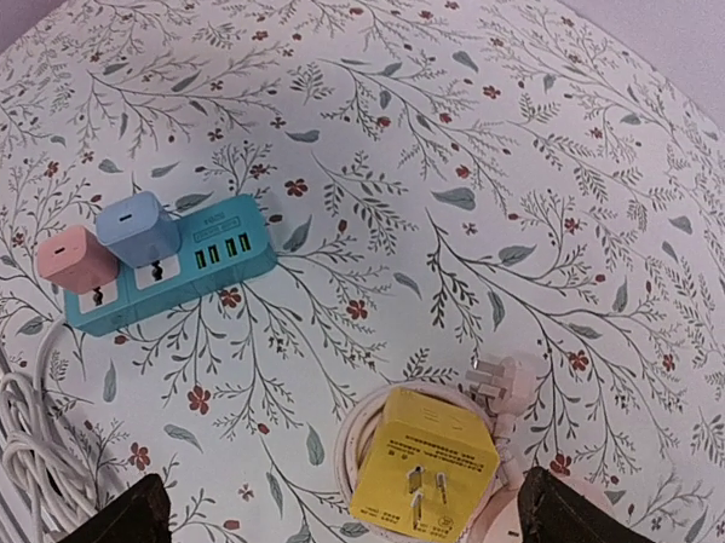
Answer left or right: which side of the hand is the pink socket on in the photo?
Left.
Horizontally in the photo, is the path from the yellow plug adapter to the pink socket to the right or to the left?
Left.
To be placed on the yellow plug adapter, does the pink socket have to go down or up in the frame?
Down.
